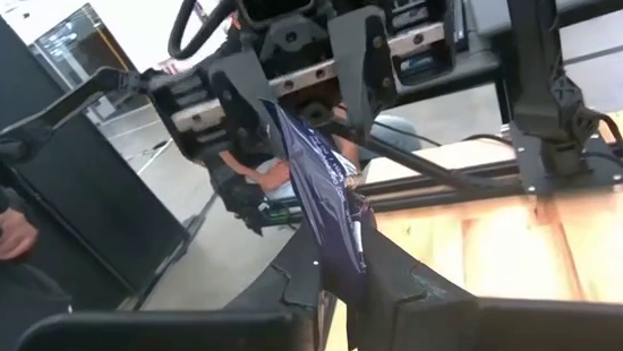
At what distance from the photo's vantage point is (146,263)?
2.36m

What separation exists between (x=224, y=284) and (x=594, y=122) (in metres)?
1.93

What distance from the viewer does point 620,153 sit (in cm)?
57.6

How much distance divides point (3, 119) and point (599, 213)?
2234 millimetres

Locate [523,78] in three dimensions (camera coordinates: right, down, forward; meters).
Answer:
(0.292, -0.133, 0.512)

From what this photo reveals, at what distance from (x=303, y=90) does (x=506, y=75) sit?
81.5 centimetres

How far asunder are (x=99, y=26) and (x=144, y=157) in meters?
1.54

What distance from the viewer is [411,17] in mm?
212

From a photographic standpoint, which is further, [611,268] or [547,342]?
[611,268]

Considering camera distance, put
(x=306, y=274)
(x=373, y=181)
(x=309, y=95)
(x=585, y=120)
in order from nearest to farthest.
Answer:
(x=306, y=274)
(x=309, y=95)
(x=585, y=120)
(x=373, y=181)

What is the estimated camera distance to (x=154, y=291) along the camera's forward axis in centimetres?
233.1

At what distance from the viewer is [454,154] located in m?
0.77

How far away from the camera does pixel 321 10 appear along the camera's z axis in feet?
0.69

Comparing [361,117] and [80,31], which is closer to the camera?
[361,117]

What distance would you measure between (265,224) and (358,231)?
79.3 centimetres

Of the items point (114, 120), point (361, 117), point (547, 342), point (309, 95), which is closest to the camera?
point (547, 342)

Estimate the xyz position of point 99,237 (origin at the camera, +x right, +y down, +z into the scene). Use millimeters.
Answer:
(-1244, 362, 2093)

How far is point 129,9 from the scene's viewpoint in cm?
382.5

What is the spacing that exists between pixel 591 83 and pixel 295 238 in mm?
2569

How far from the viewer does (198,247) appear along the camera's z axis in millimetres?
2511

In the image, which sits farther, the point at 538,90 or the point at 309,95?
the point at 538,90

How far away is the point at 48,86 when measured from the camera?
188.4 cm

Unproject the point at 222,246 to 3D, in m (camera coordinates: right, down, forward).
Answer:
(-0.587, 0.466, 2.397)
